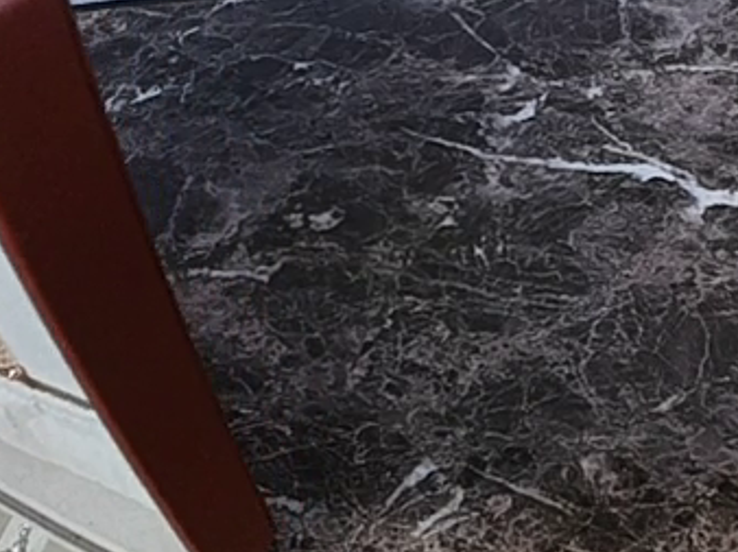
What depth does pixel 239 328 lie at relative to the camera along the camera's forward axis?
0.321 metres

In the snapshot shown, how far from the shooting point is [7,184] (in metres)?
0.110

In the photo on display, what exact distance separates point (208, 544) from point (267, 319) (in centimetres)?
15.0

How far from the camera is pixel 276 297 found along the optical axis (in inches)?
12.81

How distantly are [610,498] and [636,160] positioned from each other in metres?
0.152

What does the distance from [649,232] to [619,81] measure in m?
0.089

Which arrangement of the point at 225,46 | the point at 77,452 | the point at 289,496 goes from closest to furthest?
the point at 77,452 → the point at 289,496 → the point at 225,46

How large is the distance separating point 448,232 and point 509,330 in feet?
0.182

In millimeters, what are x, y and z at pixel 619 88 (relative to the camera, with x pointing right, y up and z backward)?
(123, 90, -344)

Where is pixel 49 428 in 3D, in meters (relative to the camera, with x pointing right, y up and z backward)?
(-0.094, -0.047, -0.206)

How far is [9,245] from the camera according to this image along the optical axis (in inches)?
4.47

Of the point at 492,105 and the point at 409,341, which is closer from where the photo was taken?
the point at 409,341

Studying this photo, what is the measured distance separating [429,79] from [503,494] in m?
0.214

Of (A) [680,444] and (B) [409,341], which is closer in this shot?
(A) [680,444]

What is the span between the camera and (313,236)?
0.338 metres

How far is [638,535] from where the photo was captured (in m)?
0.239

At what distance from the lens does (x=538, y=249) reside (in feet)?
1.012

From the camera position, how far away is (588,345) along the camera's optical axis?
281 millimetres

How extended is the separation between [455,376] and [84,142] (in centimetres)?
19.5

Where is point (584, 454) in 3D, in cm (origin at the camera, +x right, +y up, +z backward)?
(7.8, -6.5, -26.0)

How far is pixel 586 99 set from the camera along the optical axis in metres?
0.345

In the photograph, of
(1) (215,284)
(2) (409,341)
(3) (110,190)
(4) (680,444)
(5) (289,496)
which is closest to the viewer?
(3) (110,190)

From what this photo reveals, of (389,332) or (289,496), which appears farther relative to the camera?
(389,332)
